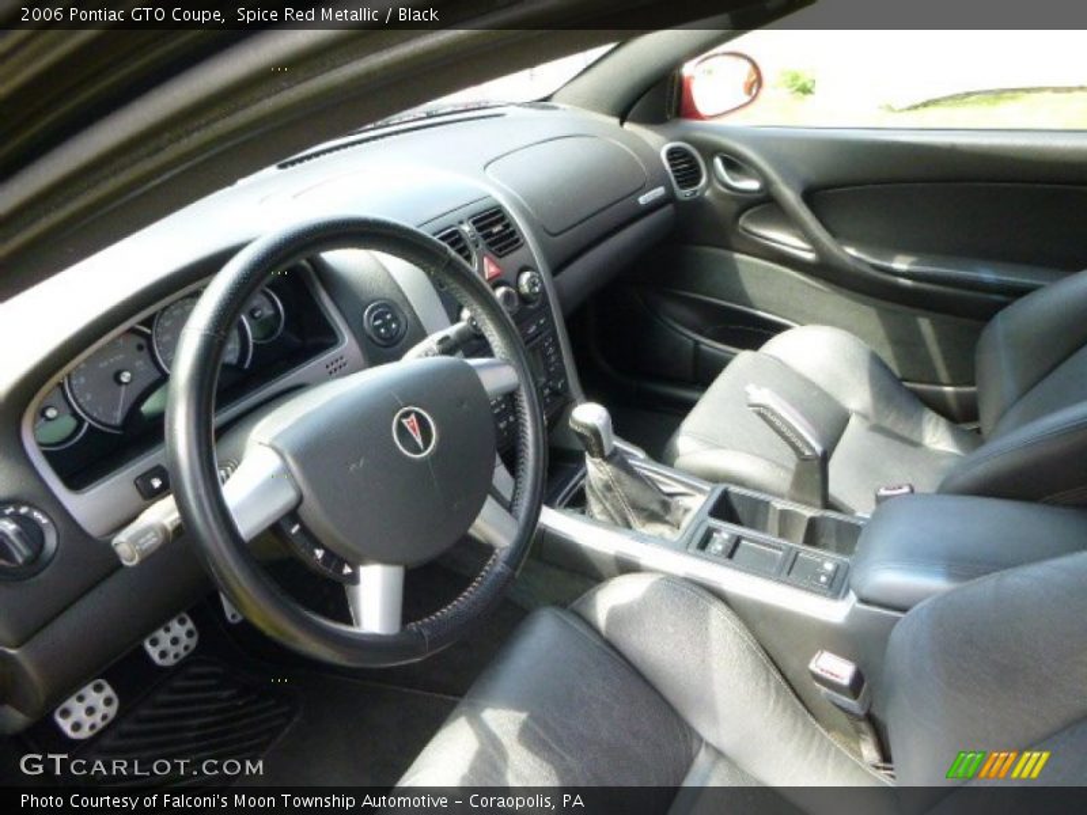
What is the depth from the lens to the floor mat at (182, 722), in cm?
167.4
